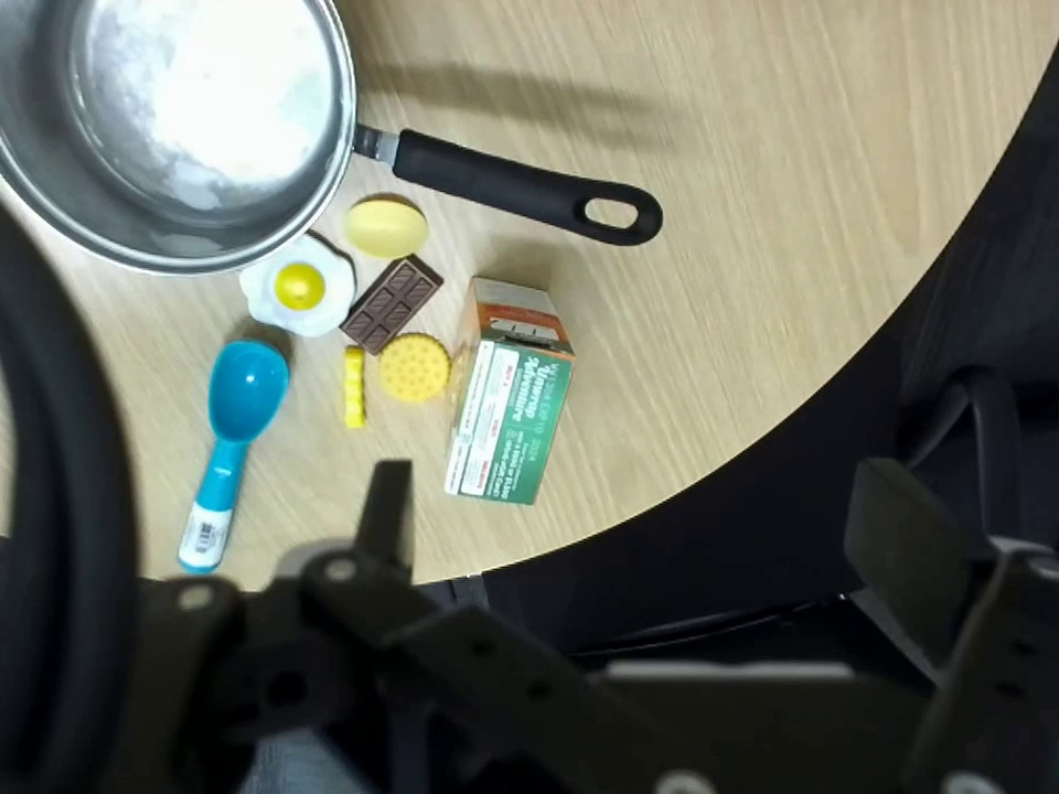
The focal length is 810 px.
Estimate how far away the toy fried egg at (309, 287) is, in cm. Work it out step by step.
Actual span ≈ 7.0 cm
Edge pixels: (254, 319), (351, 264)
Span in the image = √((351 − 254)² + (319 − 264)²) = 112 px
Depth = focal length × actual span / span in the image = 810 × 7.0 / 112 = 50.6 cm
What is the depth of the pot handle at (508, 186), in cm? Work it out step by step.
Actual span ≈ 13.1 cm
Edge pixels: (392, 157), (660, 225)
Span in the image = √((660 − 392)² + (225 − 157)²) = 276 px
Depth = focal length × actual span / span in the image = 810 × 13.1 / 276 = 38.4 cm
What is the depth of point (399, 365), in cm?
52.8
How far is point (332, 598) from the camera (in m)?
0.109
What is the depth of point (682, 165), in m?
0.495
